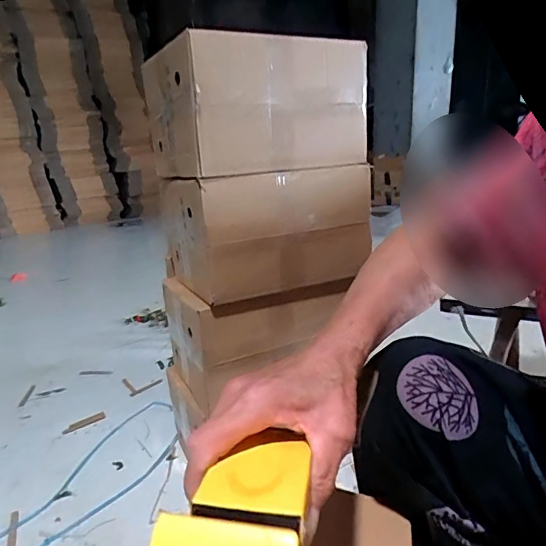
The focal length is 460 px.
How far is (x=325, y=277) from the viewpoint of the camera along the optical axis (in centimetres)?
80.0

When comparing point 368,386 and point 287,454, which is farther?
point 368,386

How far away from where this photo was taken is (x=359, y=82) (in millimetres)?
794

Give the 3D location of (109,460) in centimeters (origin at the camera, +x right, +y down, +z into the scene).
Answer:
(-34.5, 39.6, 97.6)

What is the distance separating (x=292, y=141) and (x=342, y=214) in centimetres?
14.8

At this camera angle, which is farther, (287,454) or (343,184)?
(343,184)

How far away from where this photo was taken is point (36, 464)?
970 mm

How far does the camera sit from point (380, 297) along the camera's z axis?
386 mm

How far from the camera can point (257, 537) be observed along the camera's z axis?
192mm

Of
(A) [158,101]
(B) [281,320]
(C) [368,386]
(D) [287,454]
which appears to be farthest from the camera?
(A) [158,101]

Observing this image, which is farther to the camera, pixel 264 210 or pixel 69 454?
pixel 69 454

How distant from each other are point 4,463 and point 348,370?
97.8 cm

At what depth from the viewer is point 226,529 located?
0.643 ft

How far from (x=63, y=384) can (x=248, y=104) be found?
1018 millimetres

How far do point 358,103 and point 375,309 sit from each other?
534 mm

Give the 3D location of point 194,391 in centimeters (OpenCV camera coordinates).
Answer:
(-13.1, 19.8, 77.4)

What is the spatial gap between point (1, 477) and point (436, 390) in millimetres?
953

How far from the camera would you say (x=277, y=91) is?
72.5 centimetres

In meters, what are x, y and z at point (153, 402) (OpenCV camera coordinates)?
(-0.307, 0.332, 1.190)

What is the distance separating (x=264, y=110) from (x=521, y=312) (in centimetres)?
47.9

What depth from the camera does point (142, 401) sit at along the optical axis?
3.952 ft

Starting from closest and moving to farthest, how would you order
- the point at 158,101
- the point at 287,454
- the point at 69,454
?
1. the point at 287,454
2. the point at 158,101
3. the point at 69,454

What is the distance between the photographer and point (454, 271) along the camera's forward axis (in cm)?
42.9
